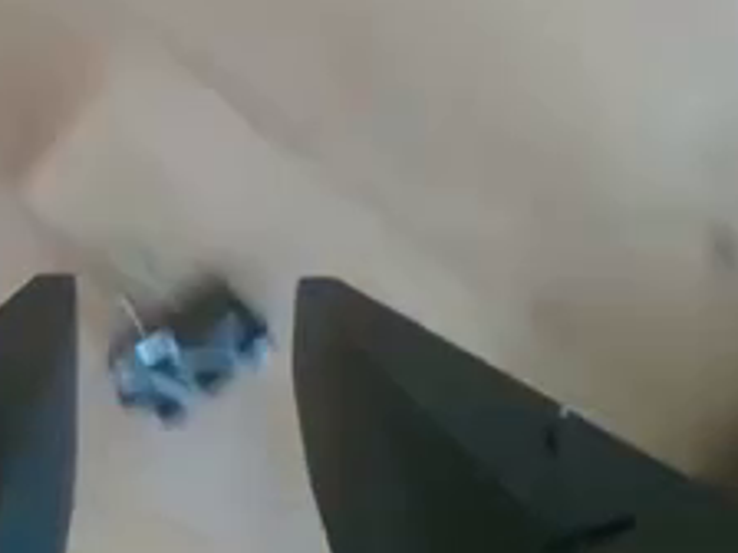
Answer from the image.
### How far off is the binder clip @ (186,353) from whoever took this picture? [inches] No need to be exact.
10 inches.

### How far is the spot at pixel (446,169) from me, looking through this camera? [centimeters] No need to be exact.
24 centimeters.

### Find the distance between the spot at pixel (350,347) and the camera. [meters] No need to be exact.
0.09 meters.

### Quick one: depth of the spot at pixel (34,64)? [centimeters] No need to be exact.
22 centimeters.

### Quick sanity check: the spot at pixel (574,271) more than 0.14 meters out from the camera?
Yes.

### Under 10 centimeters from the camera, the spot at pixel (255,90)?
No.

